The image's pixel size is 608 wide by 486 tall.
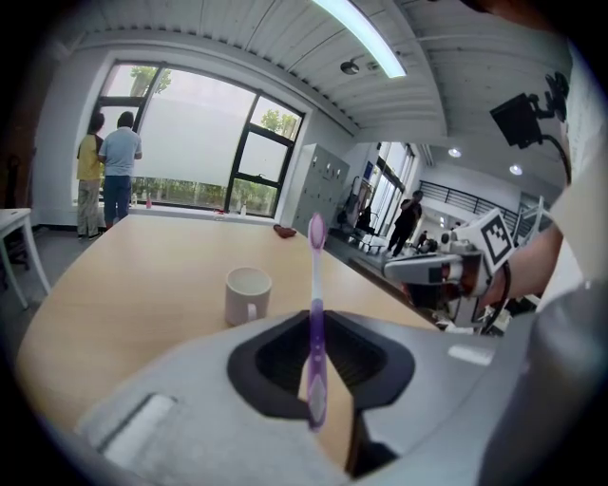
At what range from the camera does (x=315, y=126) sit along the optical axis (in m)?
2.186

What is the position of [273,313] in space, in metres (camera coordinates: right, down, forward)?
(-0.081, 0.155, 0.285)

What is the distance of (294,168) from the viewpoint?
2347 millimetres

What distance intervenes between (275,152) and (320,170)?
0.921m

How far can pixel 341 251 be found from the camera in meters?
2.978

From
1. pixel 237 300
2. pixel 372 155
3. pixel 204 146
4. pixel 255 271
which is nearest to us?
pixel 237 300

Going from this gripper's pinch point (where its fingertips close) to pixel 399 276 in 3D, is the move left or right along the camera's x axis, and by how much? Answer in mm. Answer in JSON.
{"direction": "right", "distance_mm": 105}

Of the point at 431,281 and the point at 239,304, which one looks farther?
the point at 239,304

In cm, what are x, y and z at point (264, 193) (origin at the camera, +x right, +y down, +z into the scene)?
(-86.1, -92.1, 254.2)

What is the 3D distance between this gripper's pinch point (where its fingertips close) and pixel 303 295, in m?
0.284

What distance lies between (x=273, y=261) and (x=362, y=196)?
314.3 centimetres

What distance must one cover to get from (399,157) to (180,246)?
6.241 meters

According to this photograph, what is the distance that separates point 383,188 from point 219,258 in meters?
5.260

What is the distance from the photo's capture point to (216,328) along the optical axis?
0.664 feet

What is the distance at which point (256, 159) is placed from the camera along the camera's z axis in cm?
217.8

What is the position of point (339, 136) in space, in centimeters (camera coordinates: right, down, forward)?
(59.5, -217.9, 252.1)

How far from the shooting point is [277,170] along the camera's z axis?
248.1cm

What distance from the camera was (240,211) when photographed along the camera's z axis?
224.7cm

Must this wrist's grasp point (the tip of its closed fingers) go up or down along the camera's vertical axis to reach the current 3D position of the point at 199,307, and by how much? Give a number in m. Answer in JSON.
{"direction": "down", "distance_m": 0.074}

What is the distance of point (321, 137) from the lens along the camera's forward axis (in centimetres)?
233.5

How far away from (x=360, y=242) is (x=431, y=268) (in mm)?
3398

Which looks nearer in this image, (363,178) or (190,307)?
(190,307)

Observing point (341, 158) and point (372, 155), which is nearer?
point (341, 158)

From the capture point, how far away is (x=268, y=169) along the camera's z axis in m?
2.372

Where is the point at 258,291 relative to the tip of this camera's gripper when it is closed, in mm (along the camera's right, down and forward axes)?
(-100, 35, 129)

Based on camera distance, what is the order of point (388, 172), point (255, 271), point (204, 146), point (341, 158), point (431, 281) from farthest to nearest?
point (388, 172) → point (341, 158) → point (204, 146) → point (255, 271) → point (431, 281)

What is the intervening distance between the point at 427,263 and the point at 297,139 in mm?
2911
